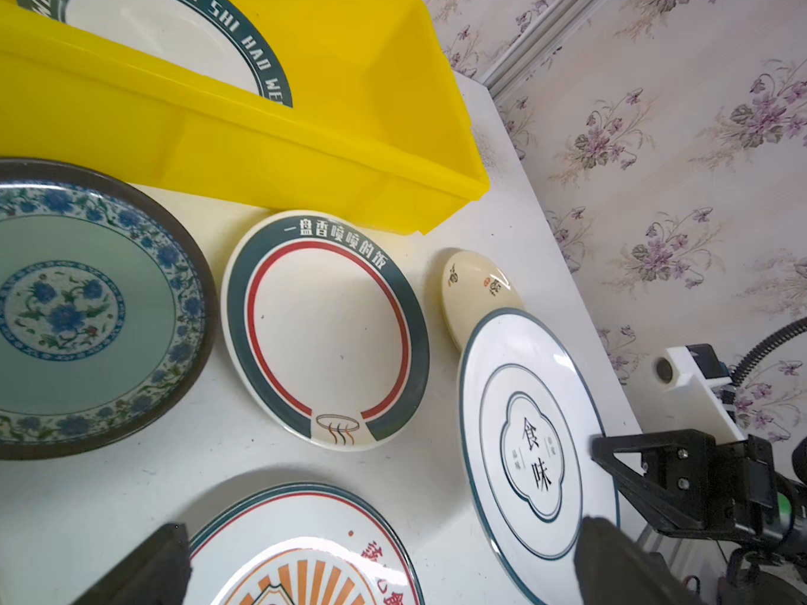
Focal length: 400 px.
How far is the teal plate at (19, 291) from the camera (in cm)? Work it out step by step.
True size ≈ 14.2 cm
Edges: (20, 159), (20, 458)
Size in pixels = 458 - 159 = 299 px
Depth = focal length · true size / size in pixels = 400 · 14.2 / 299 = 19.0 cm
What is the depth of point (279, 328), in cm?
28.1
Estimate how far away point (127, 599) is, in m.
0.072
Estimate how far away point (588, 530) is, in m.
0.090
